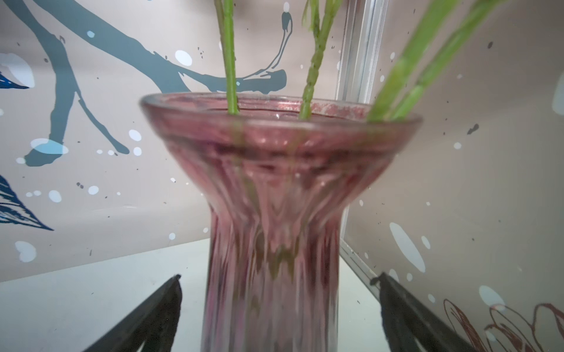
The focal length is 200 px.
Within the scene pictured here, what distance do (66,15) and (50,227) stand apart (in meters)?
0.238

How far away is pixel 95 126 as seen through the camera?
241mm

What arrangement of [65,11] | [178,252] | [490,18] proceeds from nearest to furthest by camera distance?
[490,18]
[65,11]
[178,252]

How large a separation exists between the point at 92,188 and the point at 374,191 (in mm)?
404

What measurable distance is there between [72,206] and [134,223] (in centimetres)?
7.1

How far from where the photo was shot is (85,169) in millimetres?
251

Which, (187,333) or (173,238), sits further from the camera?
(173,238)

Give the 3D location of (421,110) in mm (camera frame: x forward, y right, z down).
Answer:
(236, 168, -70)

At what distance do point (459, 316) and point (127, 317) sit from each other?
31.3cm

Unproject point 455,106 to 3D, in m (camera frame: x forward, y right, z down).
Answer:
(0.203, 0.179, -0.064)

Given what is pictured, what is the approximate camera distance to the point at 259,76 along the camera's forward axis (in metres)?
0.288

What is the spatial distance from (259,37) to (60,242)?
0.373 m

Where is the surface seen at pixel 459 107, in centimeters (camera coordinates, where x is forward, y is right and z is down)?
(20.0, 18.1, -6.2)

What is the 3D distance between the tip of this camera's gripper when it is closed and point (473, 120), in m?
0.231

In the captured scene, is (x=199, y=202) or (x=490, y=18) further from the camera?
(x=199, y=202)

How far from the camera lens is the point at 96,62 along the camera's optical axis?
223mm

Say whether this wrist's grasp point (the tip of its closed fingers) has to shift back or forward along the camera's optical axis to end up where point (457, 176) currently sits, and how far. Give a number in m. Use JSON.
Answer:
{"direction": "forward", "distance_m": 0.113}

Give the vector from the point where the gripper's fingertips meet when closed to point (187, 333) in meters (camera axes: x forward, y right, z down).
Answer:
(0.105, -0.094, 0.102)

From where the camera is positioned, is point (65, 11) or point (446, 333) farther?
point (65, 11)

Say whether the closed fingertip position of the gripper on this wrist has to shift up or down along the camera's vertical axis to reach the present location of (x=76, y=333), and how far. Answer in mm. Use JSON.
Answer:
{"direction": "down", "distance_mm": 98}

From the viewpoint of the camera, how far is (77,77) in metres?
0.222

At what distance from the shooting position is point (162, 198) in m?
0.295

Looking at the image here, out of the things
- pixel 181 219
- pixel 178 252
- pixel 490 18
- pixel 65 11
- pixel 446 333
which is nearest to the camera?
pixel 446 333

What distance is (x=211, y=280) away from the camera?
0.089m

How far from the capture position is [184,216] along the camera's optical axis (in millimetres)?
316

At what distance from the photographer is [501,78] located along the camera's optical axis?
6.65 inches

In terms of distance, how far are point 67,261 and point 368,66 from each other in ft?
1.647
